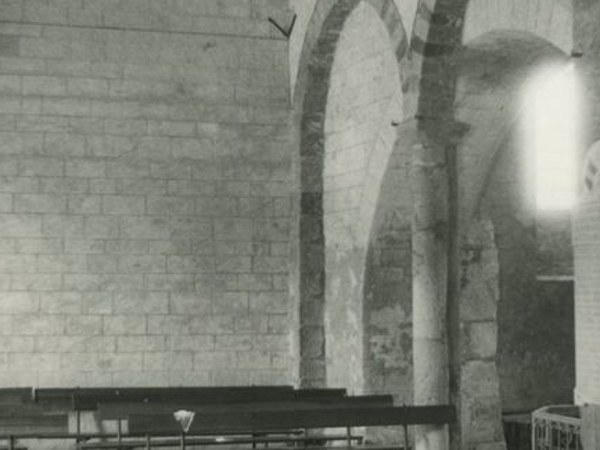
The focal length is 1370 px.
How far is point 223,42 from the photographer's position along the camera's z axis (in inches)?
499

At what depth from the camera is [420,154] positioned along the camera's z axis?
998 cm

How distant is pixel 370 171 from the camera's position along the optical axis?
1128 cm

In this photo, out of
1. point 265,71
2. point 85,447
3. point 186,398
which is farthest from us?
point 265,71

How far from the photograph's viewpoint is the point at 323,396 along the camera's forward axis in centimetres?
1066

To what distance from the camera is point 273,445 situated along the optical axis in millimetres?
11415

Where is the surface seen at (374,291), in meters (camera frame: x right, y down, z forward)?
(0.62, 0.55, 11.39)

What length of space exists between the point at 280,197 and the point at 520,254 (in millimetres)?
2499

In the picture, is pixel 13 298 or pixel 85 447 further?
pixel 13 298

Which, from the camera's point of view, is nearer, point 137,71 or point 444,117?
point 444,117

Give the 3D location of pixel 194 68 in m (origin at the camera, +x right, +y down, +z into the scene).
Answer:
(-0.97, -1.44, 12.57)

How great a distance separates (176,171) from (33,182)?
1.28m

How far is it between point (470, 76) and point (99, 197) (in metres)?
3.53

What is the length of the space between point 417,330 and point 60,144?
3.94m

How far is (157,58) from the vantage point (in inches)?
490

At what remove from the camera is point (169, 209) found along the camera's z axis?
12.4 meters

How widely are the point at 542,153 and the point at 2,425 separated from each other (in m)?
6.59

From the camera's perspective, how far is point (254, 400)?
433 inches

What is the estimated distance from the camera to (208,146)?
41.2 feet

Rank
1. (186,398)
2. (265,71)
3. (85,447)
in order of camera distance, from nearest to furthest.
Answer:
(85,447) < (186,398) < (265,71)

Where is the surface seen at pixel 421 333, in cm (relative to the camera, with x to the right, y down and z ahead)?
(88, 78, 993)

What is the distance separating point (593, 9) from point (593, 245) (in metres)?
1.19

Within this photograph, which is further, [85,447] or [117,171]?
[117,171]
